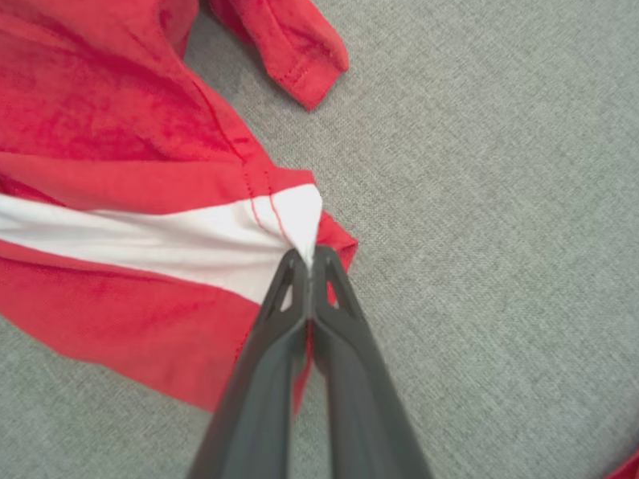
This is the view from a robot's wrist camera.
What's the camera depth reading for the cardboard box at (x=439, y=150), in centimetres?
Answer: I'd need a view that shows the cardboard box, and this one doesn't.
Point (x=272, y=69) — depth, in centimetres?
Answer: About 14.1 centimetres.
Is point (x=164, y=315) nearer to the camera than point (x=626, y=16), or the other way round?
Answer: Pretty sure it's point (x=164, y=315).
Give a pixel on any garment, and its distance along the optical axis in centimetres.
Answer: (x=21, y=100), 10.8 centimetres
